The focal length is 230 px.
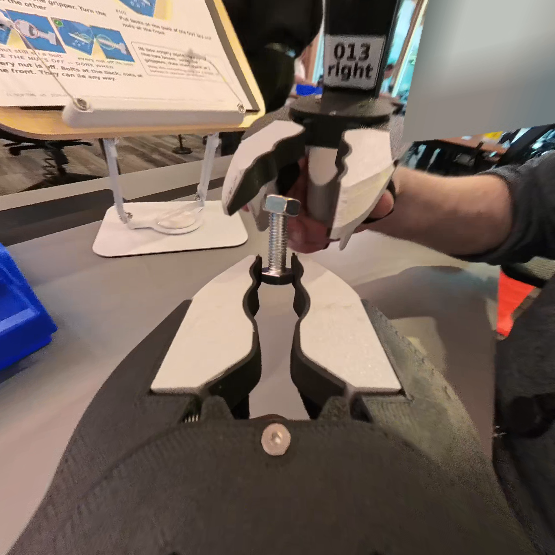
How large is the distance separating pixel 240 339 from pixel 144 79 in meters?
0.34

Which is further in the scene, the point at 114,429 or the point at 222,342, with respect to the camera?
the point at 222,342

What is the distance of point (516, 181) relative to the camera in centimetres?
29.1

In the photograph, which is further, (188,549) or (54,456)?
(54,456)

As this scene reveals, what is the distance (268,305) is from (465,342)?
0.812ft

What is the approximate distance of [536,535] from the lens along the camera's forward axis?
6.97 inches

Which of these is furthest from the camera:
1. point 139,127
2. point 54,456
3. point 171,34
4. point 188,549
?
point 171,34

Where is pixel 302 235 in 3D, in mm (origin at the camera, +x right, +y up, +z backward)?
(22, 38, -209)

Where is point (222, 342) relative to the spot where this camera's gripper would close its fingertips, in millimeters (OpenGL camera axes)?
(-18, -32, 67)

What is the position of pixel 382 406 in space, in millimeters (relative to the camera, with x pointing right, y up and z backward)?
(26, -32, -59)

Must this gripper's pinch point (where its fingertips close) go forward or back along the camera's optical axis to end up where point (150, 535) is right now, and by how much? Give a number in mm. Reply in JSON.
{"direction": "back", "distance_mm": 105}

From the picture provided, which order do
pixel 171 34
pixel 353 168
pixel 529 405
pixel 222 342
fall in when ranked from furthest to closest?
pixel 171 34, pixel 529 405, pixel 353 168, pixel 222 342

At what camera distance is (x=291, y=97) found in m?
2.78

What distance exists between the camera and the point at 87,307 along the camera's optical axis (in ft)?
0.86

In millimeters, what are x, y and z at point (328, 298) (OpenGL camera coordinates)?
(20, -9, -93)

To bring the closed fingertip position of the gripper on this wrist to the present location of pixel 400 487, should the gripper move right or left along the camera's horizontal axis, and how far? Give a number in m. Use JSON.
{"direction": "right", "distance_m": 0.023}

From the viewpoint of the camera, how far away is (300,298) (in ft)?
0.33

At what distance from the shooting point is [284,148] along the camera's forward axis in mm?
139

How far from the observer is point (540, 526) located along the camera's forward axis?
176 millimetres

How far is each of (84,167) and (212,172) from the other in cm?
258.8

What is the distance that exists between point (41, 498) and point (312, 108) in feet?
1.03

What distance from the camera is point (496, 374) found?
0.840 feet

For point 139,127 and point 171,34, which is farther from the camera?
point 171,34

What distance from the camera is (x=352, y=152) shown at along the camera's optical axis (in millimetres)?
124

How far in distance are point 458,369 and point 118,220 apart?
52.5cm

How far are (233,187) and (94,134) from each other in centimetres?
23.5

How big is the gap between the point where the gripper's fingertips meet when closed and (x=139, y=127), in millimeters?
252
